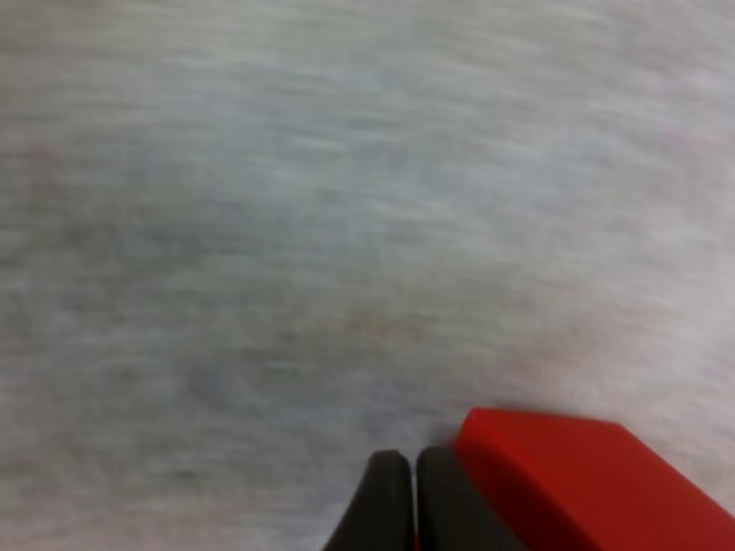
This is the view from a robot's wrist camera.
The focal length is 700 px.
Query: Determine whether pixel (346, 475) is positioned farther from the camera than pixel (14, 94). True or false?
Result: True.
Query: Estimate depth: pixel (333, 26).
Result: 3.8 inches.
Query: Estimate how far from the lens pixel (368, 117) is.
Result: 4.0 inches.
Query: What's the range from the camera to pixel (43, 180)?
Result: 3.7 inches.
Query: How far is it from pixel (43, 180) over to pixel (346, 475)?
Result: 2.7 inches.
Query: Give an estimate of the distance between pixel (299, 130) and pixel (685, 99).
Result: 2.4 inches.
